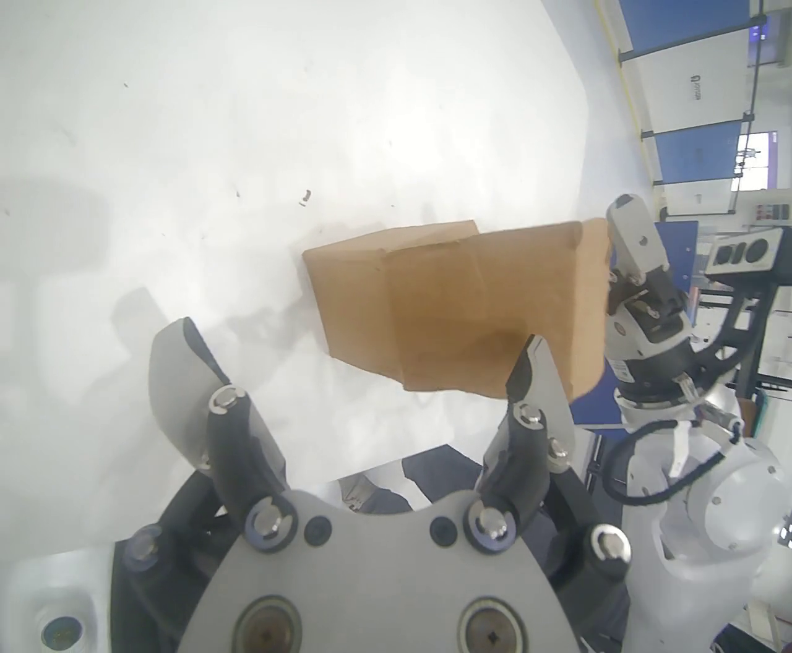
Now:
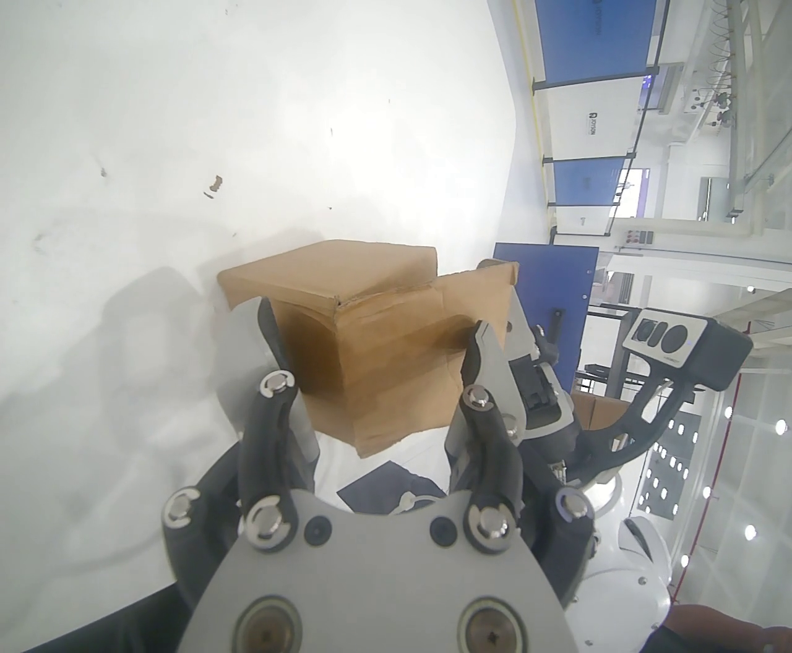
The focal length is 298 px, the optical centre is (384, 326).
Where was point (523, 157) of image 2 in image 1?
[615, 135]
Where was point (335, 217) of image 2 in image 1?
[398, 212]
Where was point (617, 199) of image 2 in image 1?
[739, 169]
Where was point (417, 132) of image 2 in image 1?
[472, 128]
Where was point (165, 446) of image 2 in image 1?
[276, 385]
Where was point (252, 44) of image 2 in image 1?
[325, 86]
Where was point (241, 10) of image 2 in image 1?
[315, 62]
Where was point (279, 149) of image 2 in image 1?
[350, 162]
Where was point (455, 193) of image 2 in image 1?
[519, 179]
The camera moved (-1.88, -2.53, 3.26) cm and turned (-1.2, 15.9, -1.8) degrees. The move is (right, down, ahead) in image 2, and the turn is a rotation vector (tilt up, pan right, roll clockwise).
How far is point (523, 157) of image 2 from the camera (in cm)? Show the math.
Match in image 1: (615, 135)
Lens distortion: too large to triangulate
Depth ≈ 323.8 cm
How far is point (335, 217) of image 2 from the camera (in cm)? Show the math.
Match in image 1: (398, 212)
Lens distortion: small
Corrected for the turn = (398, 212) rotated by (1.2, -15.9, 1.8) degrees = (318, 201)
Parallax in x = 318 - 335 = -17 px
Pixels from centre = 318 - 384 = -66 px
Depth = (focal length * move right - pixels from centre * move ahead) / parallax = (298 * (-1.88) - (-66) * 3.26) / (-17) = (-560.24 - (-215.16)) / (-17) = -345.08 / (-17) = 20.3 cm
